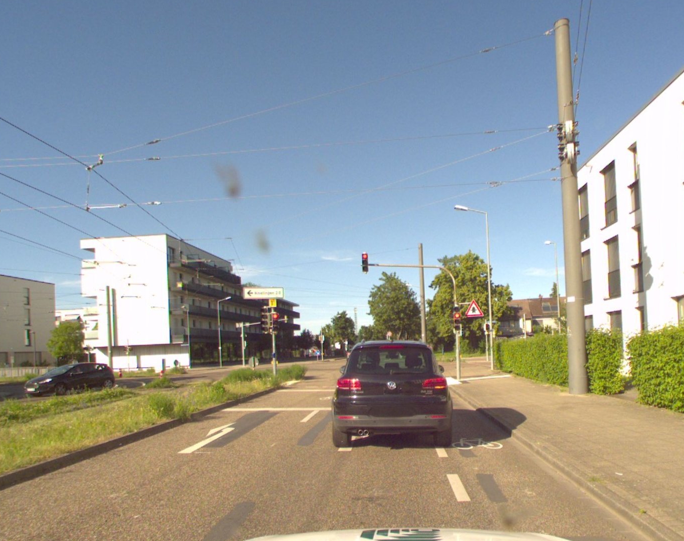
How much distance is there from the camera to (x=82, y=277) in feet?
209

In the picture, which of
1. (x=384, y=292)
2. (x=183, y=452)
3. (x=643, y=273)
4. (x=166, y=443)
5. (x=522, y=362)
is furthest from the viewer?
(x=384, y=292)

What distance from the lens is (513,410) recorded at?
9.90 m

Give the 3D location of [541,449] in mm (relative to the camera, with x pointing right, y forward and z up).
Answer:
(2748, 6138, -2404)

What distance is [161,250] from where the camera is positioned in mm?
62566

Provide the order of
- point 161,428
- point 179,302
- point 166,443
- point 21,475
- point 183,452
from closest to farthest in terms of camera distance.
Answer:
point 21,475 < point 183,452 < point 166,443 < point 161,428 < point 179,302

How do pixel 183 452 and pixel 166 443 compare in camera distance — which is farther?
pixel 166 443

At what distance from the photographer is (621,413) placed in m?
8.31

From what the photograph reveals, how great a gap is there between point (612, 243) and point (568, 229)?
7.71 m

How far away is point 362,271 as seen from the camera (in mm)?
21868

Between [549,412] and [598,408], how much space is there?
1063 millimetres

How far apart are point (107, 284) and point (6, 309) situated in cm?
1788

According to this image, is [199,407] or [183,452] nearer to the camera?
[183,452]

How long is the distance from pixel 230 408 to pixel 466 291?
40.7 m

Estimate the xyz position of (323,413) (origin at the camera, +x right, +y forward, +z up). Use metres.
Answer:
(-0.41, 11.20, -3.34)

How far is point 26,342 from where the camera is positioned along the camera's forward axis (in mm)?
72692

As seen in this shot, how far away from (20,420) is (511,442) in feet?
39.9

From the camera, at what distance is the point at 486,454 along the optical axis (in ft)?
20.9

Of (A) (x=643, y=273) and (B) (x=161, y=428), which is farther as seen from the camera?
(A) (x=643, y=273)

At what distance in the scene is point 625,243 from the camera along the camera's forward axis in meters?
17.2

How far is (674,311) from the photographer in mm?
14080

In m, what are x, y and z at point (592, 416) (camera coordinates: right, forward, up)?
(4.63, 8.22, -2.63)

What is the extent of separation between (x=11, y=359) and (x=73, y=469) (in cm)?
7143
